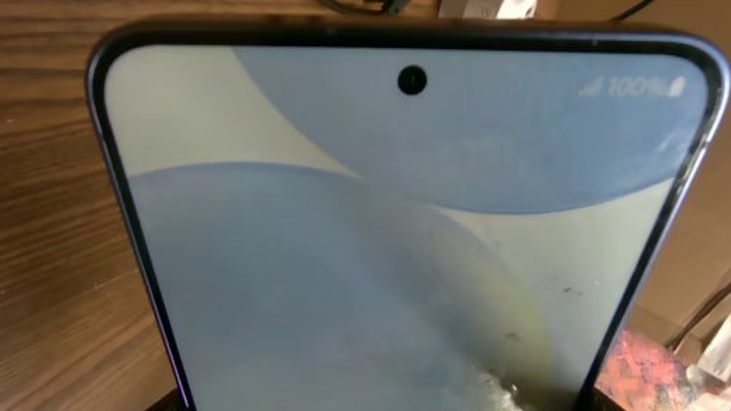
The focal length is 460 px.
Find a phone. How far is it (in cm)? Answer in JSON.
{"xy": [400, 182], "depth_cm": 6.1}
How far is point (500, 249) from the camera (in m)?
0.067
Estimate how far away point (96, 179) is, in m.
0.173
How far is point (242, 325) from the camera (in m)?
0.074
